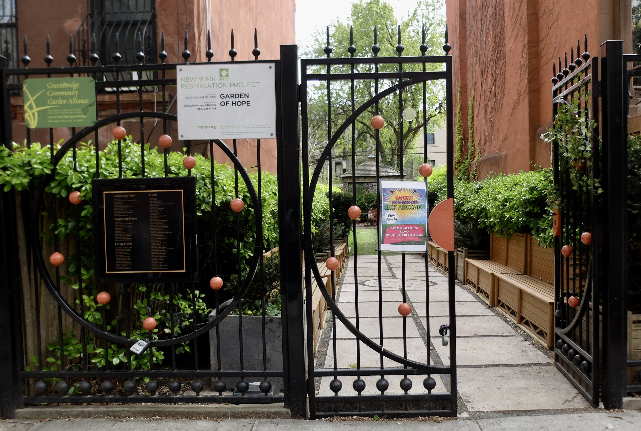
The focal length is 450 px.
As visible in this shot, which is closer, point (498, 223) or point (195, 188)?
point (195, 188)

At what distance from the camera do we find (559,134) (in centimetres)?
392

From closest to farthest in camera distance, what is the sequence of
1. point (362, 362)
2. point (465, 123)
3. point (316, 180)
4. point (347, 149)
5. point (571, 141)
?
point (316, 180) < point (571, 141) < point (362, 362) < point (465, 123) < point (347, 149)

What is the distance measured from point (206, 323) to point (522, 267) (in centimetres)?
477

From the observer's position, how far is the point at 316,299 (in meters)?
5.36

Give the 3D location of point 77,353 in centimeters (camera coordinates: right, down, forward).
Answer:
(-201, 115, 372)

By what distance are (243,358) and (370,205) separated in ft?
47.1

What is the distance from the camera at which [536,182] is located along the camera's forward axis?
614 centimetres

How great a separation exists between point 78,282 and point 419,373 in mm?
2797

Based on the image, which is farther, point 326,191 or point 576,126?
point 326,191

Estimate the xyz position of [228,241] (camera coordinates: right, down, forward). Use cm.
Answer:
(-91, 26, 446)

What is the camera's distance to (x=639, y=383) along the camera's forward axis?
3.55 metres

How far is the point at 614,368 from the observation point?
11.1 feet

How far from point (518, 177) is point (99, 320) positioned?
257 inches

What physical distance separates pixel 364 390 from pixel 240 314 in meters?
1.39

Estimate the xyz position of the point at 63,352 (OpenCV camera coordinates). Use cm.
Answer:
(-211, 113, 371)

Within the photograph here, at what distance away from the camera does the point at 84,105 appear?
11.4ft

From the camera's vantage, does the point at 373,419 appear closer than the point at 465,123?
Yes

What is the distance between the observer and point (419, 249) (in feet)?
11.2

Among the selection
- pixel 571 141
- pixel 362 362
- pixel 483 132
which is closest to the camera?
pixel 571 141

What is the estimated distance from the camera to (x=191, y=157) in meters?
3.37

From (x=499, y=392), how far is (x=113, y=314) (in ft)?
11.2

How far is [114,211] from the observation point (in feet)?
11.3
